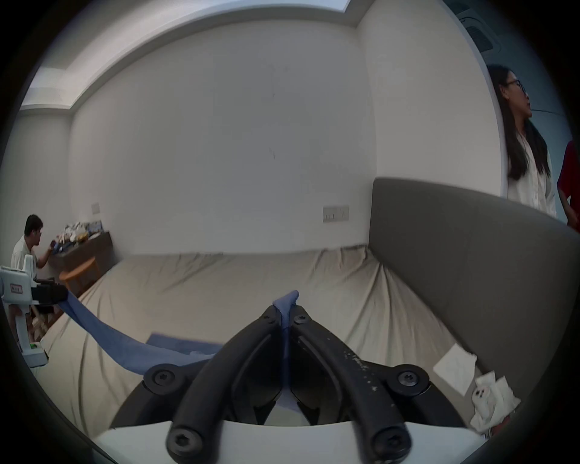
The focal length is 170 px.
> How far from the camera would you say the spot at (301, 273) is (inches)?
It's roughly 35.2 inches from the lens.
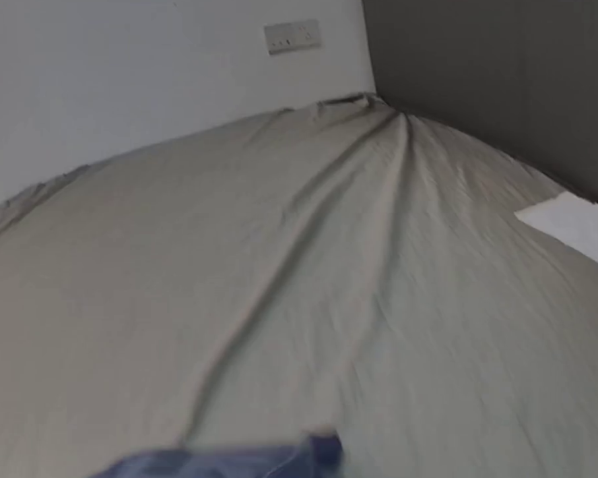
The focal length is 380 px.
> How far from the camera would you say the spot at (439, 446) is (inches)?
It's roughly 8.8 inches from the lens.
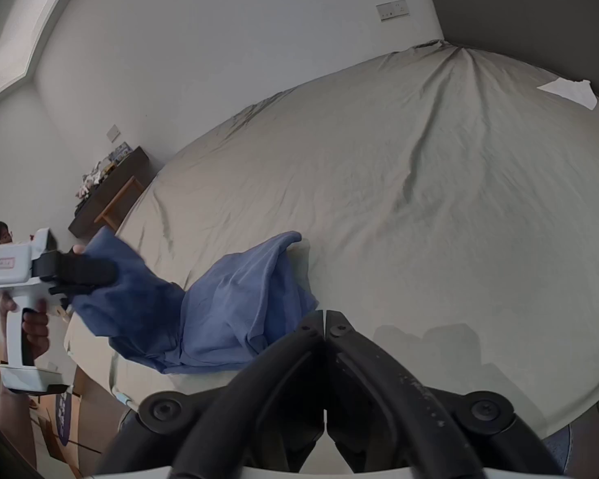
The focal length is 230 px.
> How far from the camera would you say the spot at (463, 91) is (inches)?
It's roughly 15.1 inches from the lens.
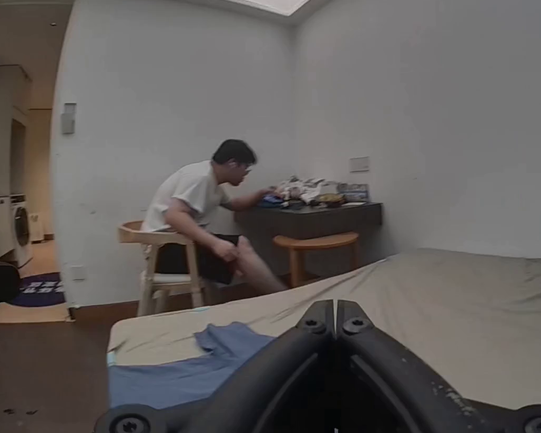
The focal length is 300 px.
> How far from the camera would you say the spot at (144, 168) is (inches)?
It's roughly 78.5 inches from the lens.
